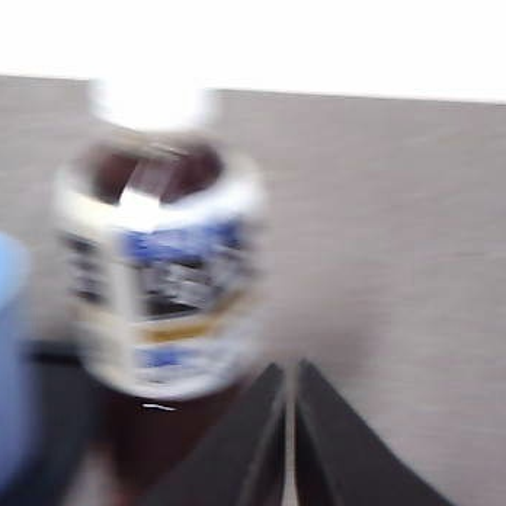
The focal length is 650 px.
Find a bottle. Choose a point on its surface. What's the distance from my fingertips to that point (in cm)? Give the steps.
Where the fingertips would meet: at (291, 383), depth ≈ 12.3 cm
Bottle: at (160, 205), depth ≈ 19.3 cm
Ahead = object depth − fingertip depth = 19.3 − 12.3 = 7.0 cm
Right of the fingertips ≈ -3.8 cm
Down from the fingertips ≈ -3.6 cm
Straight-line distance = √(ahead² + right² + down²) = √(7.0² + (-3.8)² + (-3.6)²) = 8.7 cm
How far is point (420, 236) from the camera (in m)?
0.491
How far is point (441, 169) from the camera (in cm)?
57.9
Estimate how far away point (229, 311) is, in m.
0.217
